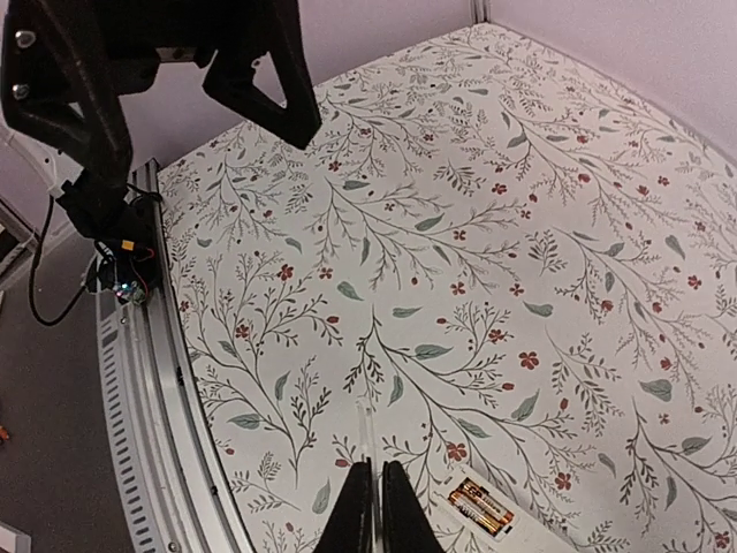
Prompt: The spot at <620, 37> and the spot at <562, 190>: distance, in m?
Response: 0.340 meters.

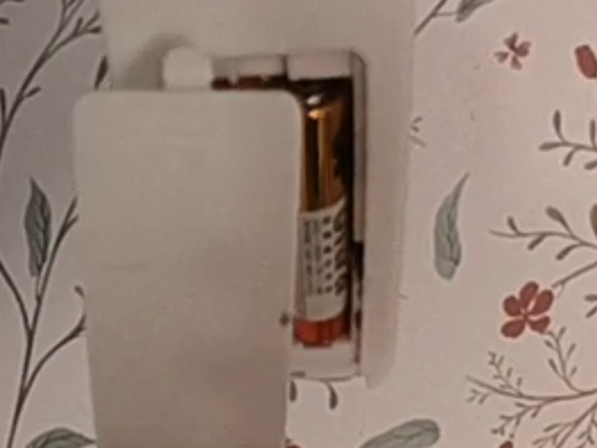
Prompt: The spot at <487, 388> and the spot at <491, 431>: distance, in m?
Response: 0.016 meters.

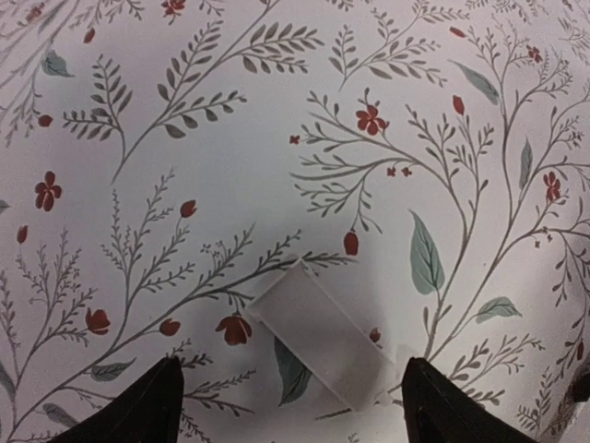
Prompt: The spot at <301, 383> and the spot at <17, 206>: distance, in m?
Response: 0.146 meters.

